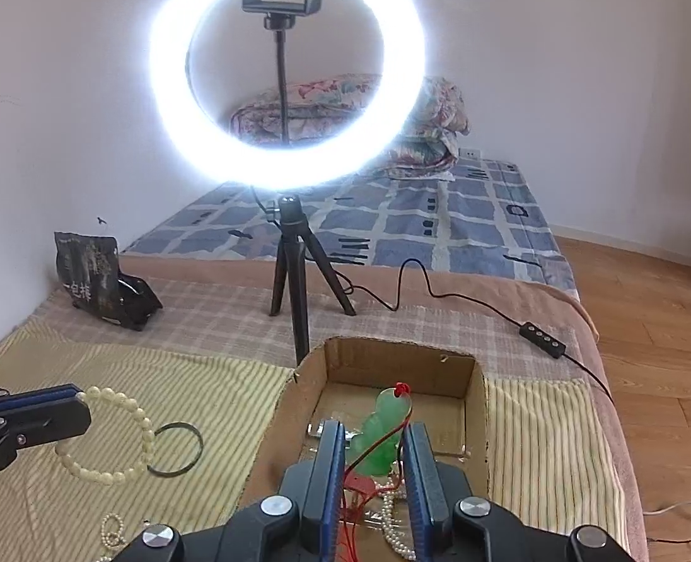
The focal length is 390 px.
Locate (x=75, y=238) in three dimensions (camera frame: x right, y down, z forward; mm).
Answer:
(-446, -85, 527)

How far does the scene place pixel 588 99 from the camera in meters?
1.242

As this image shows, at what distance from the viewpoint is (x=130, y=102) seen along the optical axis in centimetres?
79.1

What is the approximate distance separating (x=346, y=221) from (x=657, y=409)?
3.042 ft

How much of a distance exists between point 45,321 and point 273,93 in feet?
3.026

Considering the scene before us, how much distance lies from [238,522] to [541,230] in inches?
37.20

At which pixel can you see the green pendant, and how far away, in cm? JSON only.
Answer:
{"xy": [378, 434], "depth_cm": 11.8}

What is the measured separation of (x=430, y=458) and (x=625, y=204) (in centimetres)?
183.4

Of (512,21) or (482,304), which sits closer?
(482,304)

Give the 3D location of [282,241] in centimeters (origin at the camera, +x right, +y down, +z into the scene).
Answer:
(-7.5, -4.7, 45.8)

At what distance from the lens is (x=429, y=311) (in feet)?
1.777

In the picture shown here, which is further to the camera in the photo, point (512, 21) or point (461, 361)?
point (512, 21)

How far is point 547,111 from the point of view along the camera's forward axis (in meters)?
1.336

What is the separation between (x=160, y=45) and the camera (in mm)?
296

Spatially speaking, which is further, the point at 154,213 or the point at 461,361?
the point at 154,213

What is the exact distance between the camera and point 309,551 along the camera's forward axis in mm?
65

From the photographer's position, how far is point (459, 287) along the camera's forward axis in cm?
59.3

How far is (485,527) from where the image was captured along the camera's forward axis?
6.5 cm

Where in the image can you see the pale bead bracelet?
[111, 434]
